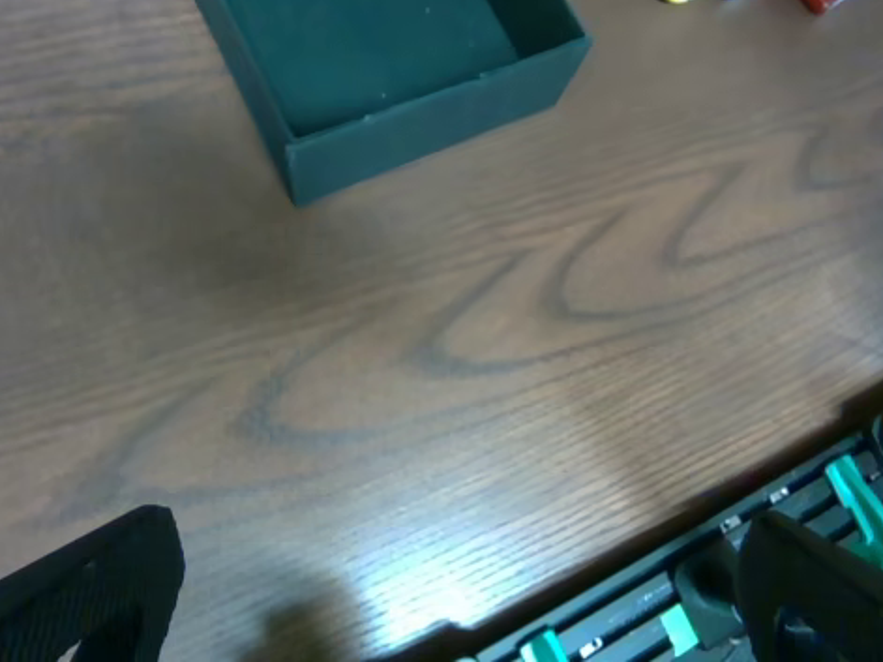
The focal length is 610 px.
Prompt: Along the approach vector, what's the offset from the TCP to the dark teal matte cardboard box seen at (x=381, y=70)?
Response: 39.2 cm from the fingertips.

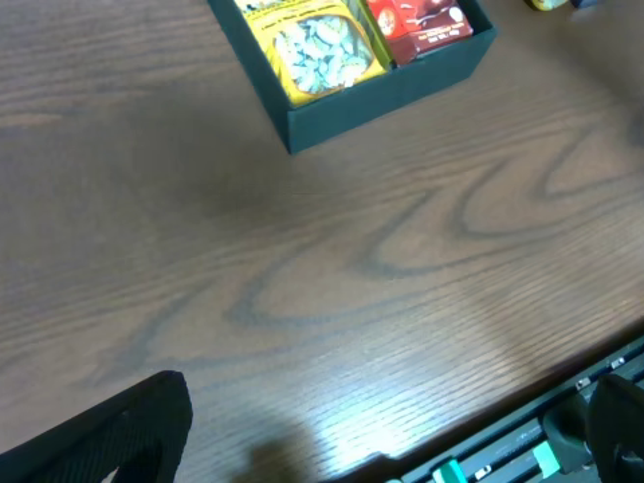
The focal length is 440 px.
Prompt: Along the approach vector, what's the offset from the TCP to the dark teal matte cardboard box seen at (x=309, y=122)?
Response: 30.1 cm from the fingertips.

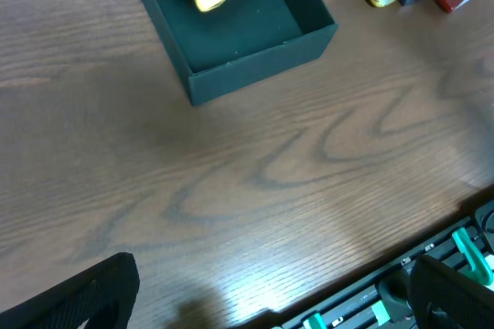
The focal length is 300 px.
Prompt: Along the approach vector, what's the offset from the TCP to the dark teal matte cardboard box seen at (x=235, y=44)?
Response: 38.8 cm from the fingertips.

